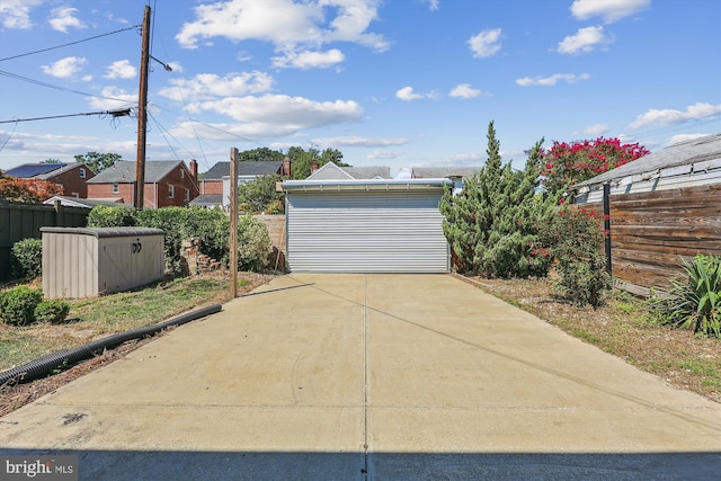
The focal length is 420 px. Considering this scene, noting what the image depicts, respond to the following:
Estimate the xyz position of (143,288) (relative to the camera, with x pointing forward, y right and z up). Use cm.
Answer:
(966, -500, -112)

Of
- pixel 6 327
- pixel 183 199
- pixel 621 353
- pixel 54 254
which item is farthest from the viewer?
pixel 183 199

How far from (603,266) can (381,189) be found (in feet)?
25.2

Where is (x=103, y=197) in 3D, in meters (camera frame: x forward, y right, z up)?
(41.22, -25.33, 4.21)

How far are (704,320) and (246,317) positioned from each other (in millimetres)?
6516

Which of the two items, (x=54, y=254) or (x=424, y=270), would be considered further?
(x=424, y=270)

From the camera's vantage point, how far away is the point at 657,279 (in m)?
6.87

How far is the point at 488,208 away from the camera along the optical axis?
11.2 m

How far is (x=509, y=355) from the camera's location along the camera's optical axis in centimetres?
498

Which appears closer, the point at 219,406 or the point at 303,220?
the point at 219,406

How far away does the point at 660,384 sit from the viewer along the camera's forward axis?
4004 mm

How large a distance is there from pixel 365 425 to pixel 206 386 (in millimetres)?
1687

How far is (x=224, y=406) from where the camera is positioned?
11.7 feet

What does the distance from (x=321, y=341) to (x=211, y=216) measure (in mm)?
8317

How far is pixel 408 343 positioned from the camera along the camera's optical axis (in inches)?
218

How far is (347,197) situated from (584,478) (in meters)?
11.7

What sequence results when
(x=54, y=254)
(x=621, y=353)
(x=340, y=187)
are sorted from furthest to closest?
(x=340, y=187) > (x=54, y=254) > (x=621, y=353)

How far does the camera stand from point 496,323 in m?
6.53

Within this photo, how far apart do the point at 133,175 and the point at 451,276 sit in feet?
124

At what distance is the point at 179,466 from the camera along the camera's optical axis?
267 cm

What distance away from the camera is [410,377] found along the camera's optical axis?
4.26 m

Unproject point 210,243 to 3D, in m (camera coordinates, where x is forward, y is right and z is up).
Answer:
(12.41, -4.45, -0.10)

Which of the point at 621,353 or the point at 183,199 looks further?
the point at 183,199
